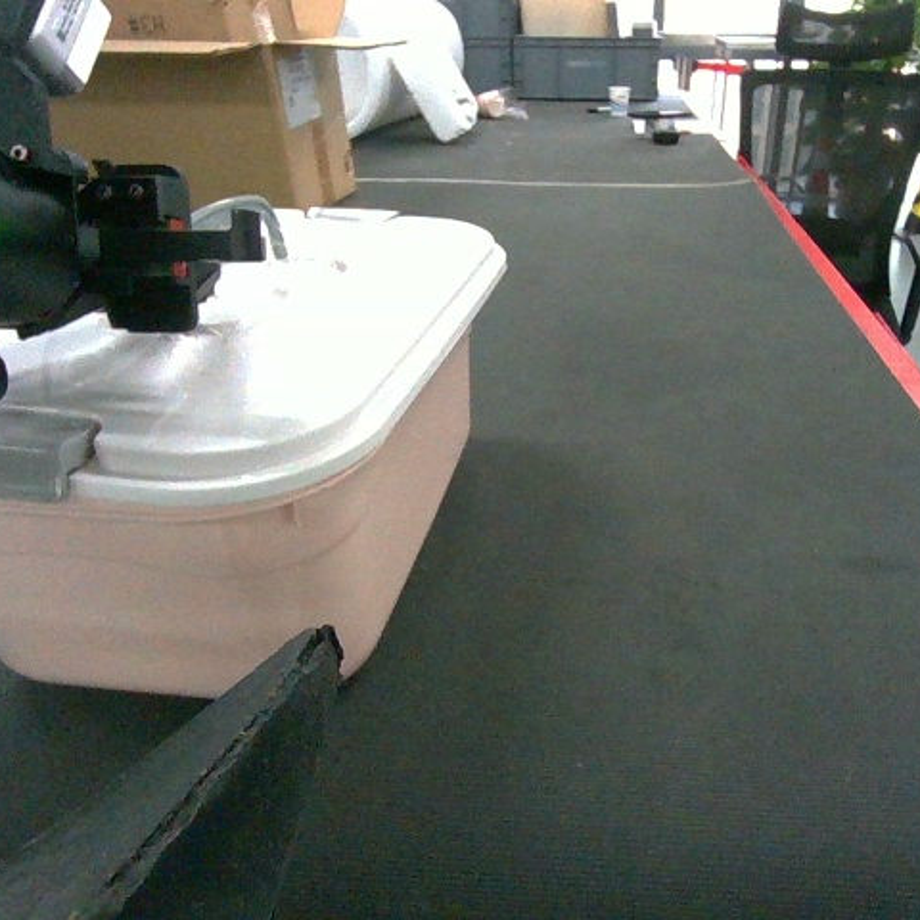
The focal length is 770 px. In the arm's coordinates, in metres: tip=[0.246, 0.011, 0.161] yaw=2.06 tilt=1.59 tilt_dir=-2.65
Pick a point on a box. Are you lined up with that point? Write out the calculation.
Box: pixel (198, 575)
Where the gripper would land if lowered straight down: below the picture
Gap right in the picture ≈ -0.160 m
Gap up in the picture ≈ 0.170 m
Picture right, in the arm's axes = (cos(yaw), sin(yaw)) = (cos(2.06), sin(2.06)) = (-0.470, 0.883)
Picture up, in the arm's axes = (-sin(yaw), cos(yaw)) = (-0.883, -0.470)
Move = gap right × picture right + gap up × picture up = -0.160 × (-0.470, 0.883) + 0.170 × (-0.883, -0.470) = (-0.075, -0.221) m
New position = tip + move = (0.246, 0.011) + (-0.075, -0.221) = (0.171, -0.210) m
Length of the move = √((-0.075)² + (-0.221)²) = 0.233 m
Lined up (within 0.02 m)? 0.233 ≥ 0.02, so no
